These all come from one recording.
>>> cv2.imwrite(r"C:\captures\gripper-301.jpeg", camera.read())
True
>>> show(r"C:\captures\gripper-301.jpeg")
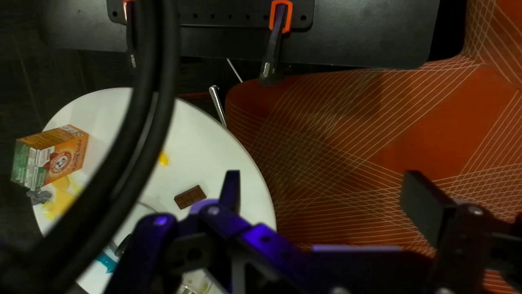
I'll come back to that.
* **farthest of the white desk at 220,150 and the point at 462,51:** The point at 462,51.
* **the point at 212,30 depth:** 52.2 centimetres.
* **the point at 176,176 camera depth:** 63.1 centimetres.
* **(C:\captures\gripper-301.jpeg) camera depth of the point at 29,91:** 149.2 centimetres.
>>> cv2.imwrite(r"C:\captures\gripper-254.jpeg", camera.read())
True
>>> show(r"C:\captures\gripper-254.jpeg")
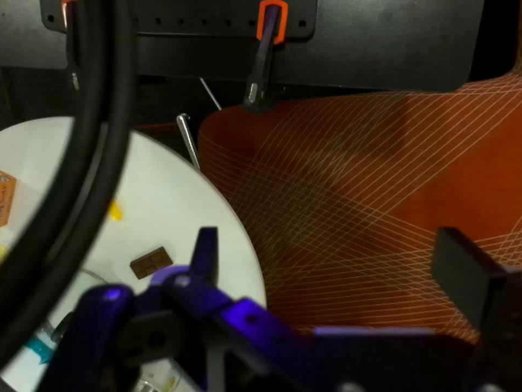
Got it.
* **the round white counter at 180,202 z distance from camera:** 60.1 centimetres.
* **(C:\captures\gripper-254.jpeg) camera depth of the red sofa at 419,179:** 82.6 centimetres.
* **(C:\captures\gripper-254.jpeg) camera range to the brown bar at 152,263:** 63.2 centimetres.
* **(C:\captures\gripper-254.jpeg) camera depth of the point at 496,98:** 76.7 centimetres.
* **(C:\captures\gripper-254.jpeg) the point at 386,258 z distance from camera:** 88.0 centimetres.
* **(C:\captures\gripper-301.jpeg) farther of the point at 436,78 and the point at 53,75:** The point at 53,75.
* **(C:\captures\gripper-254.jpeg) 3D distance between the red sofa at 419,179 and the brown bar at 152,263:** 55.3 centimetres.
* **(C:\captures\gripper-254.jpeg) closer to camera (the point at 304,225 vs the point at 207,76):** The point at 207,76.
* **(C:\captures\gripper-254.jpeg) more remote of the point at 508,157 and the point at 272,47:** The point at 508,157.
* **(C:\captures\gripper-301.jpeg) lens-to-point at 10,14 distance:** 138.8 centimetres.
